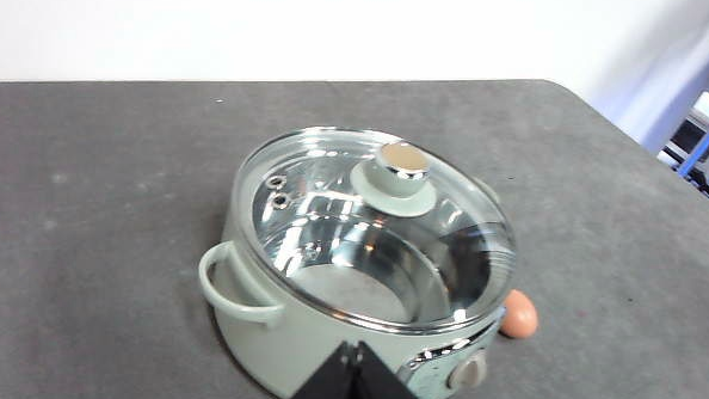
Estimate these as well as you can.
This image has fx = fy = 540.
Give me the side offset to the shiny steel pot bowl seen at column 358, row 238, measured from the fingertips. I need it in millimeters.
Answer: 6 mm to the right
Does the TCP fall short of the shiny steel pot bowl seen at column 358, row 238 after 600 mm along its heading? Yes or no?
Answer: no
Is the lid seen at column 389, row 240 less than 200 mm away from the gripper tips or not? Yes or no?
Answer: no
